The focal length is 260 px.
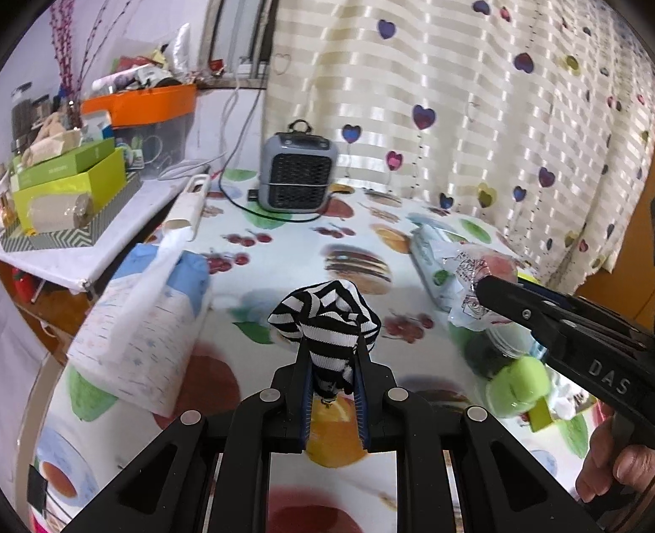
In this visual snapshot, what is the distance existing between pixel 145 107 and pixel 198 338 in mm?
481

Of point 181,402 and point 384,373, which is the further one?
point 181,402

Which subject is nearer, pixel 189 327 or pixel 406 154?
pixel 189 327

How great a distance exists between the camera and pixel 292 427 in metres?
0.07

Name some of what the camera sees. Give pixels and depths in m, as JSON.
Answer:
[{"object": "worktop", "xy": [289, 252], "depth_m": 0.350}, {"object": "black-and-white striped sock", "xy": [327, 318], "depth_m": 0.110}]

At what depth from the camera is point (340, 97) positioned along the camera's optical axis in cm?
48.4

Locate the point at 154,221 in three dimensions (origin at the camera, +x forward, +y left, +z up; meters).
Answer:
(0.396, 0.315, 0.086)

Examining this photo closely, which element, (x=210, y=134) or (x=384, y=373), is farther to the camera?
(x=210, y=134)

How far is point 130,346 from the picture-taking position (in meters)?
0.13

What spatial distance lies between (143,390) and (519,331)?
0.35 meters

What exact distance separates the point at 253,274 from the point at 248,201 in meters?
0.19

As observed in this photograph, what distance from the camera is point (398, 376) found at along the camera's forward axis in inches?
9.17

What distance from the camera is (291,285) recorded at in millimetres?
303

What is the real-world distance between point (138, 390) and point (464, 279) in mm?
223

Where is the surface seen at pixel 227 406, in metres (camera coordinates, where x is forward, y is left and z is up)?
(0.180, 0.082, -0.114)

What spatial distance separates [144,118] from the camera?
0.37 meters

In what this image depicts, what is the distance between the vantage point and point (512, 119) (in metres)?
0.47

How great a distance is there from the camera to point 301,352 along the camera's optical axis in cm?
10.0
